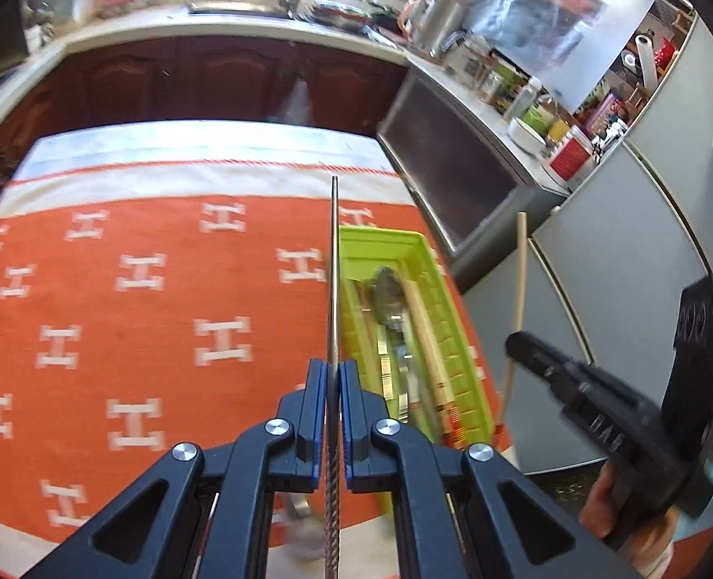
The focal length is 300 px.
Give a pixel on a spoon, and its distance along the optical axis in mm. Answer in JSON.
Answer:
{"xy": [299, 522], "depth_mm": 178}

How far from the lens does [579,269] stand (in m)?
0.523

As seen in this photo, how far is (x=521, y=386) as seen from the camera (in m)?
0.661

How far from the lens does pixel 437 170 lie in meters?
0.840

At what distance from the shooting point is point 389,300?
0.317m

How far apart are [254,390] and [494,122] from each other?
0.854 meters

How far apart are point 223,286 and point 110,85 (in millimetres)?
833

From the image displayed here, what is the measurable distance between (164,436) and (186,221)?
0.232 metres

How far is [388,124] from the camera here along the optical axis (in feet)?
3.260

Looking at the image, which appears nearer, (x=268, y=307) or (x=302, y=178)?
(x=268, y=307)

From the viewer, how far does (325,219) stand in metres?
0.382

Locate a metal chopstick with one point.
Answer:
(334, 272)

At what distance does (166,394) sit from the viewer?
8.28 inches

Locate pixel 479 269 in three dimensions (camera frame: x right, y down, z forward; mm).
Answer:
(358, -56, 833)

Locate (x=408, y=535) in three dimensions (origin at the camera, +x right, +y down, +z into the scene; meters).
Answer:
(0.011, 0.048, 0.044)

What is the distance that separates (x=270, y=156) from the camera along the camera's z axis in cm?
41.3

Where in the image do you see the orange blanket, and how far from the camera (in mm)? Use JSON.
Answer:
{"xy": [145, 320], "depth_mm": 232}

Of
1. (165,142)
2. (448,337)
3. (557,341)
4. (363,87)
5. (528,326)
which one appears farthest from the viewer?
(363,87)

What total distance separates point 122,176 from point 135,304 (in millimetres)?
202

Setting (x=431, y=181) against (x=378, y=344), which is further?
(x=431, y=181)
